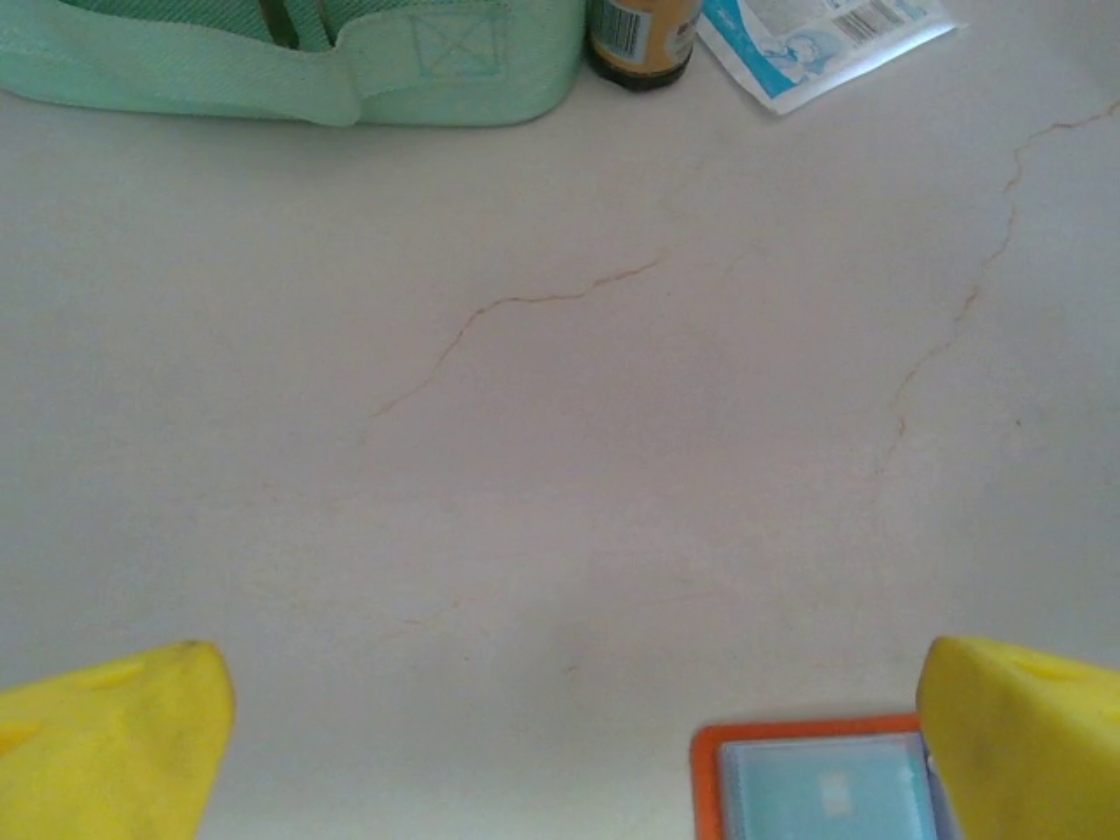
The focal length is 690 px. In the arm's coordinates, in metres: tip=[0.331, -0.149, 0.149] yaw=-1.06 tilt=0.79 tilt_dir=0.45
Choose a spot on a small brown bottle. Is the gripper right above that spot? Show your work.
Small brown bottle: at (639, 39)
Going straight down, the gripper lands at: (547, 667)
Gap right in the image: about 0.035 m
Gap up in the image: about 0.222 m
Image right, in the arm's axes = (cos(yaw), sin(yaw)) = (cos(-1.06), sin(-1.06)) = (0.489, -0.872)
Image up, in the arm's axes = (-sin(yaw), cos(yaw)) = (0.872, 0.489)
Move = gap right * image right + gap up * image up = 0.035 * (0.489, -0.872) + 0.222 * (0.872, 0.489) = (0.211, 0.078) m
New position = tip + move = (0.331, -0.149) + (0.211, 0.078) = (0.542, -0.071) m
Distance to move = sqrt(0.211^2 + 0.078^2) = 0.225 m
Lined up (within 0.02 m)? 0.225 >= 0.02, so no
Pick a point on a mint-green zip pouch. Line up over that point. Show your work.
Mint-green zip pouch: at (406, 62)
Going straight down, the gripper lands at: (547, 667)
Gap right in the image: about -0.048 m
Gap up in the image: about 0.198 m
Image right, in the arm's axes = (cos(yaw), sin(yaw)) = (cos(-1.06), sin(-1.06)) = (0.489, -0.872)
Image up, in the arm's axes = (-sin(yaw), cos(yaw)) = (0.872, 0.489)
Move = gap right * image right + gap up * image up = -0.048 * (0.489, -0.872) + 0.198 * (0.872, 0.489) = (0.149, 0.139) m
New position = tip + move = (0.331, -0.149) + (0.149, 0.139) = (0.480, -0.010) m
Distance to move = sqrt(0.149^2 + 0.139^2) = 0.204 m
Lined up before moving (within 0.02 m)? 0.204 >= 0.02, so no
